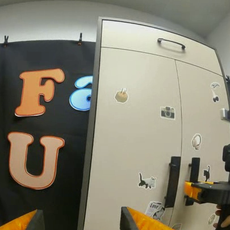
From the lens, the point at x=106, y=55 is about 52.9 cm away.
Of the pair the point at x=38, y=197 and the point at x=99, y=190, the one farther out is the point at x=38, y=197.
Of the shoe cabinet at x=138, y=151 and the point at x=204, y=94, the one in front from the camera's view is the shoe cabinet at x=138, y=151.
From the viewpoint of this photo, the point at x=145, y=153 is 46.0 cm away.
Relative to the camera, the point at x=3, y=141 sits at a depth of 99.6 cm.
Relative to the camera, the point at x=77, y=88 sits at a depth of 107.5 cm.
Between the shoe cabinet at x=138, y=151 and the point at x=204, y=94, the distance is 32.4 cm.
